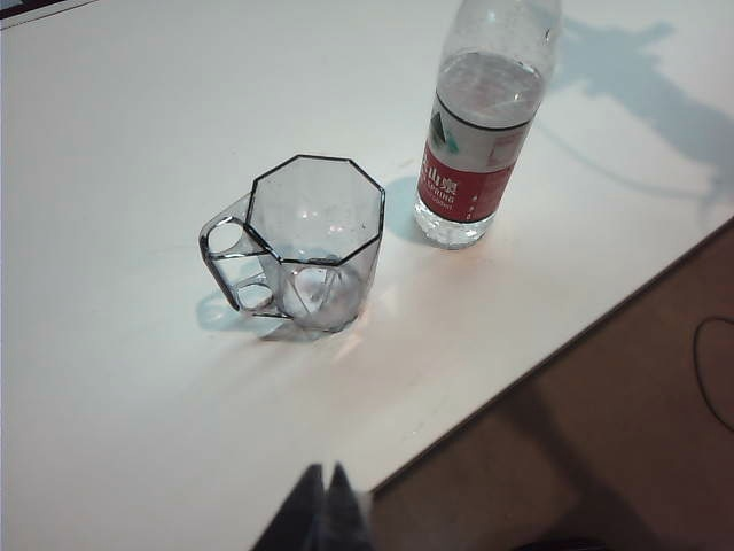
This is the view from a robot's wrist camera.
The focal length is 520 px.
Q1. Should a gripper that must stay clear of the bottle at (498, 57) avoid moving right from the mug, as seen by the camera?
A1. yes

Q2. One person says the bottle at (498, 57) is left of the mug in the camera view; another says right. Which word did the correct person use: right or left?
A2. right

